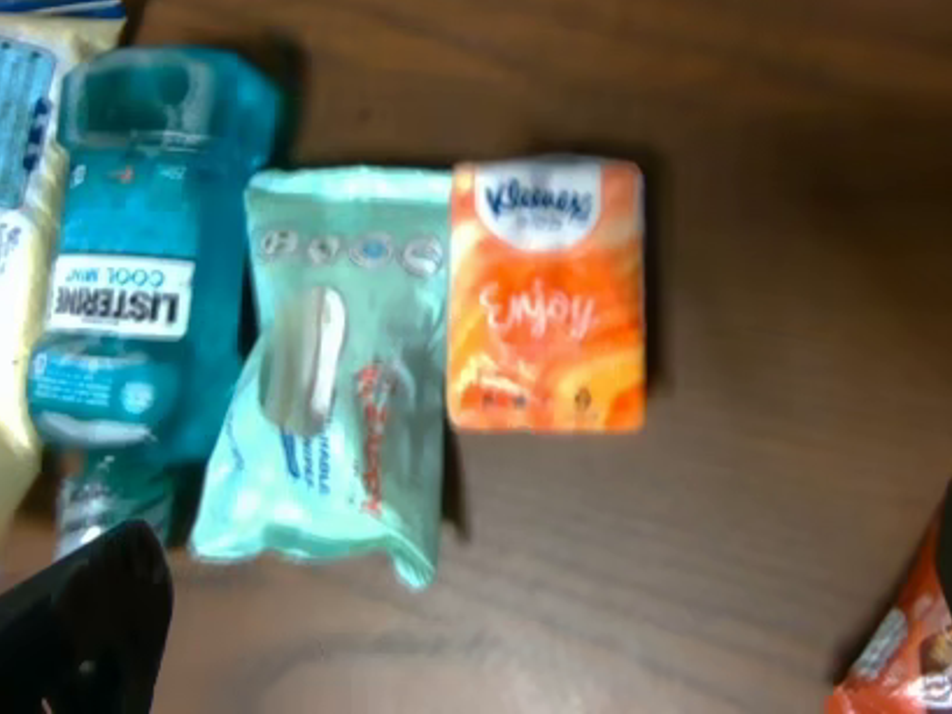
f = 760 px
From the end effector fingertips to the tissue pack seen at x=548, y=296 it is 11.5 cm.
